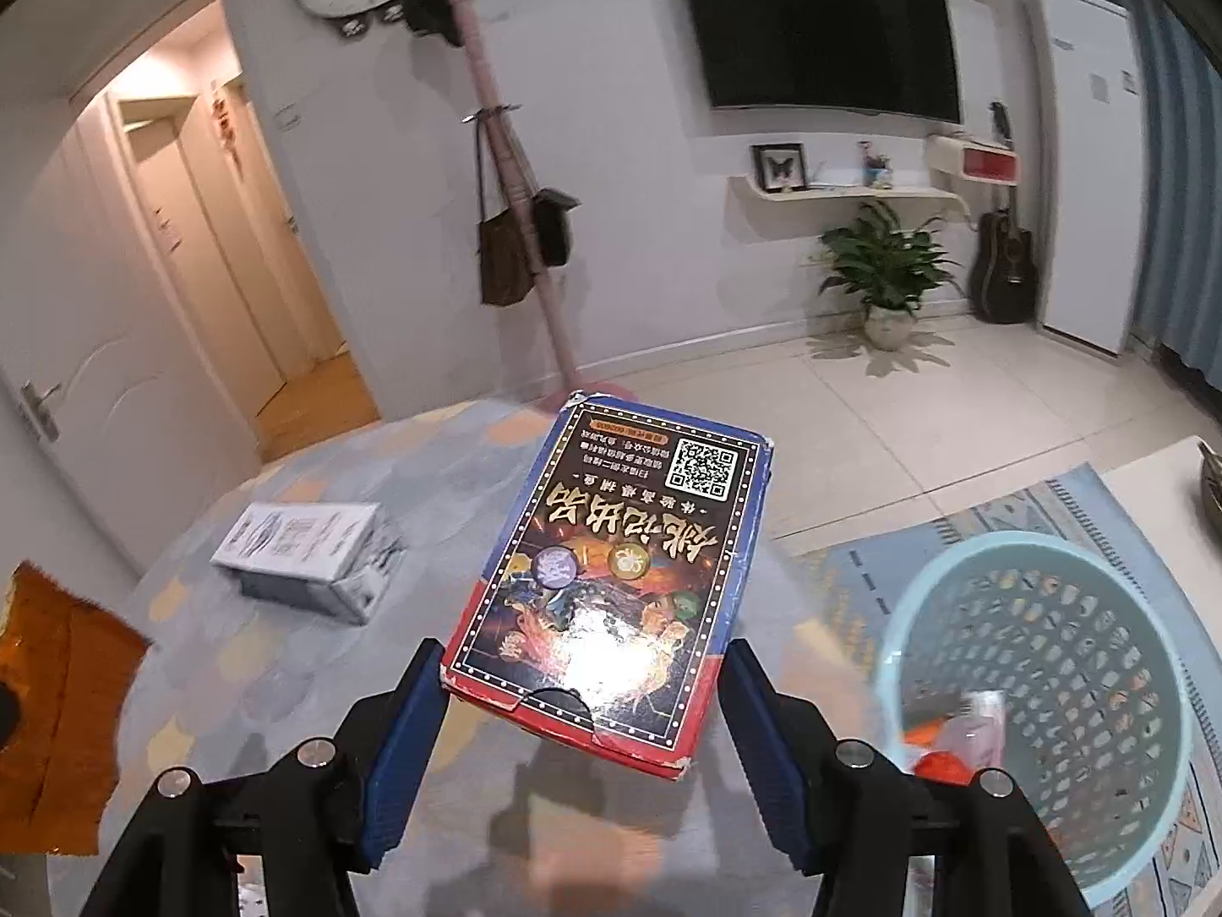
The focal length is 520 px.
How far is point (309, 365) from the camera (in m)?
2.863
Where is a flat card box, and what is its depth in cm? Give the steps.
Location: (614, 585)
Endpoints: (500, 538), (736, 613)
Span in pixels = √((736 - 500)² + (613 - 538)²) = 248 px
True span ≈ 5.7 cm
Depth = focal length × true span / span in pixels = 520 × 5.7 / 248 = 12.0 cm
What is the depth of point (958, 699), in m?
0.366
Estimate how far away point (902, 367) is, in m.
1.528
